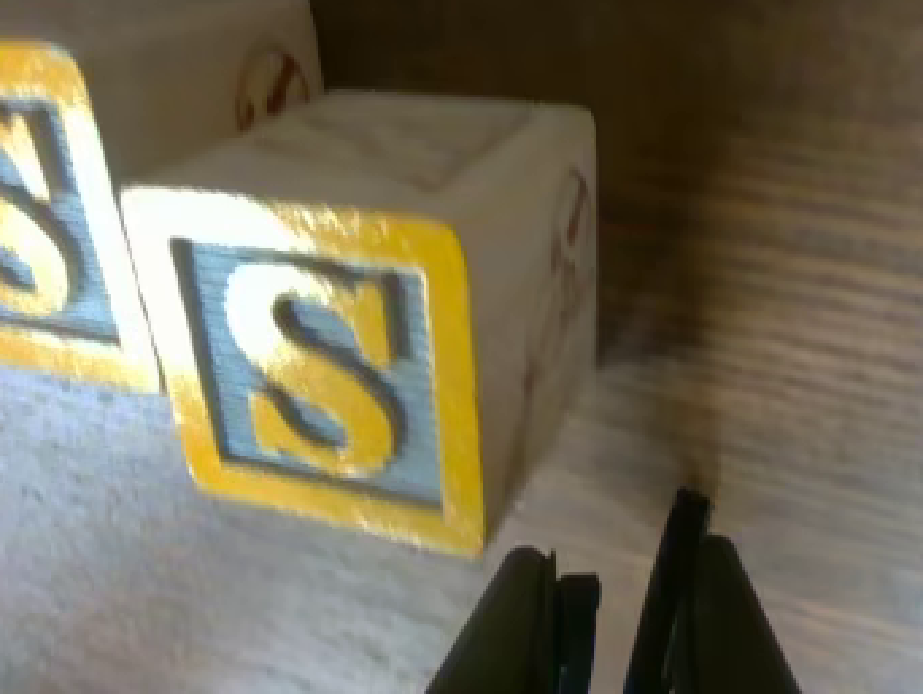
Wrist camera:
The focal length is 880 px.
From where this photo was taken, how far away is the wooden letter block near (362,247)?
Its depth is about 60 millimeters.

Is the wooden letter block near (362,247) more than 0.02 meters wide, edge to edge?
Yes

